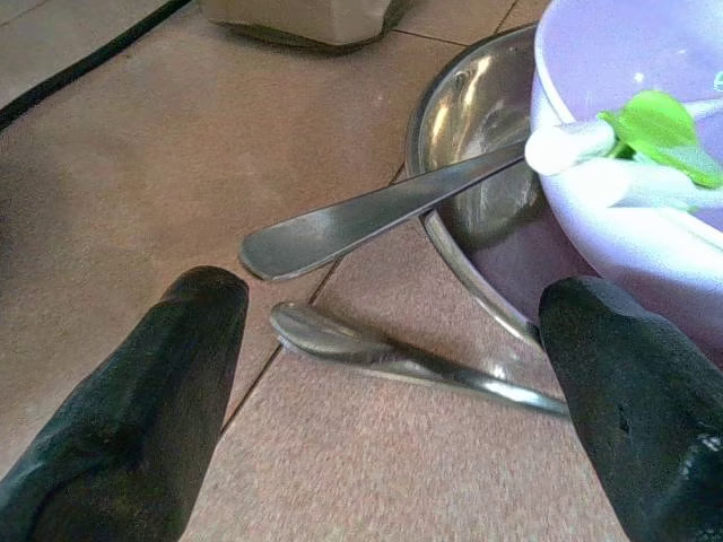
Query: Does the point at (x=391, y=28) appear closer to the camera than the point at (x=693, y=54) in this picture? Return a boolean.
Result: false
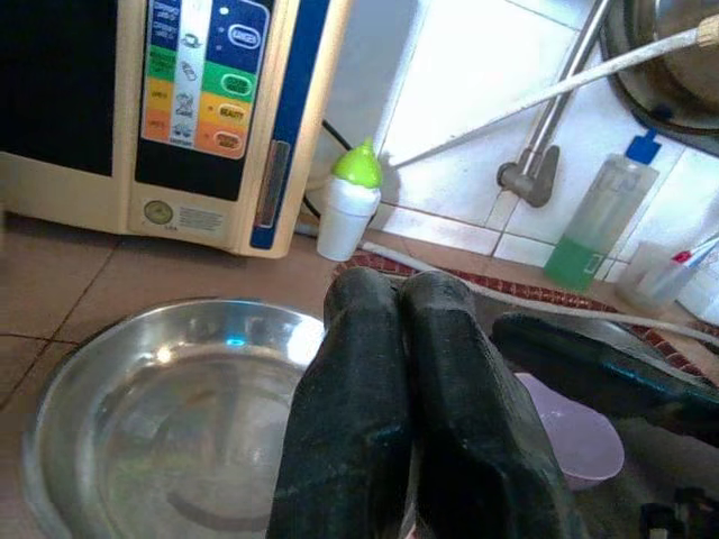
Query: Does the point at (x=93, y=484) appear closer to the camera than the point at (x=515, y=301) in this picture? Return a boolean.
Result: true
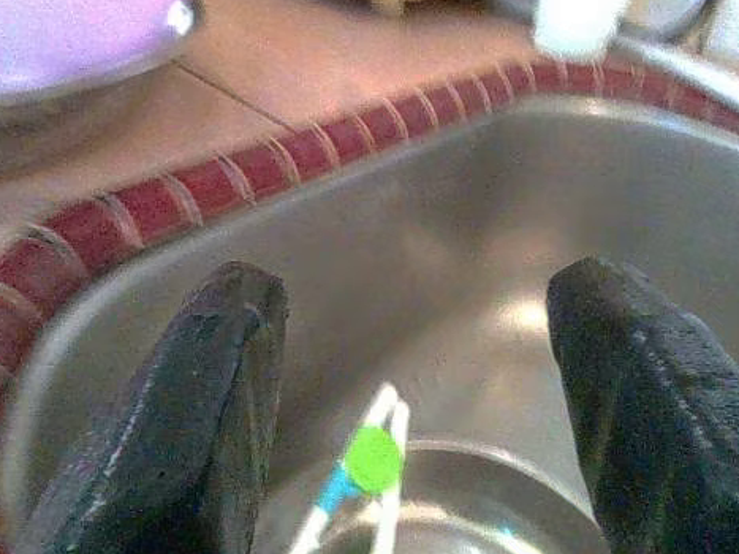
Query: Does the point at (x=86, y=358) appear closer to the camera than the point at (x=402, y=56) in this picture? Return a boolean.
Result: true
